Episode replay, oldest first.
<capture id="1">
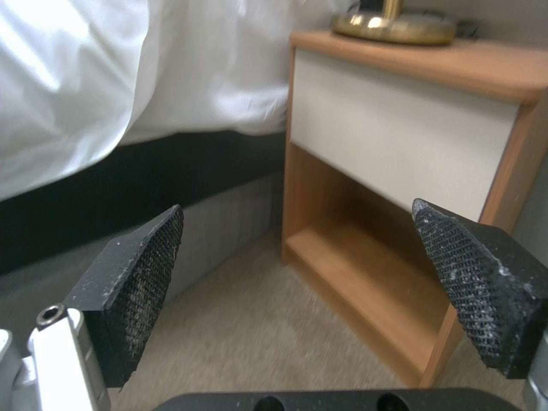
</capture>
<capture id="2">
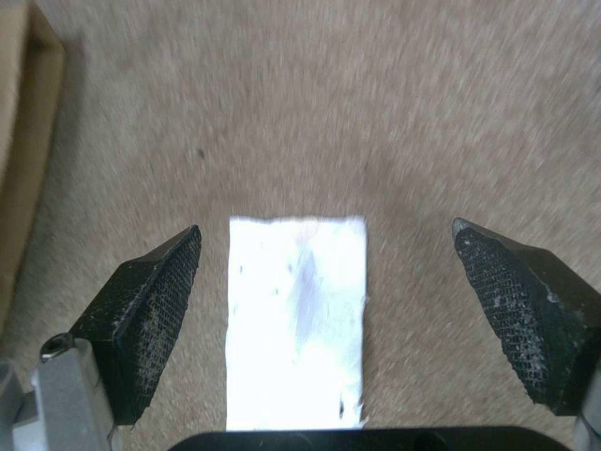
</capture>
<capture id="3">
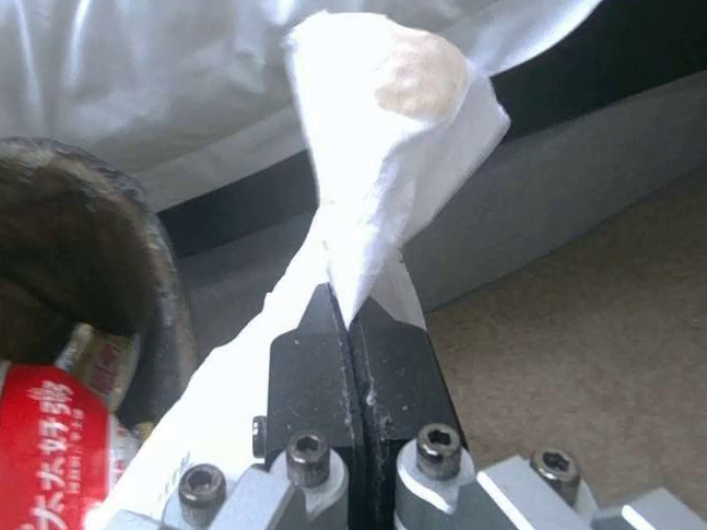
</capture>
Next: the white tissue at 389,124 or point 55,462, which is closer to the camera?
white tissue at 389,124
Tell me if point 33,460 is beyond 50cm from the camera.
no
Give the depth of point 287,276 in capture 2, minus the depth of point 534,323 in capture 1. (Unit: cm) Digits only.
15.4
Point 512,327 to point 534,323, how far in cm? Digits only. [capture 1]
0.5
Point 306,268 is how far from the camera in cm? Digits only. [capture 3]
14.7
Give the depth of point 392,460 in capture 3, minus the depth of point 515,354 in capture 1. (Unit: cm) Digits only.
2.6
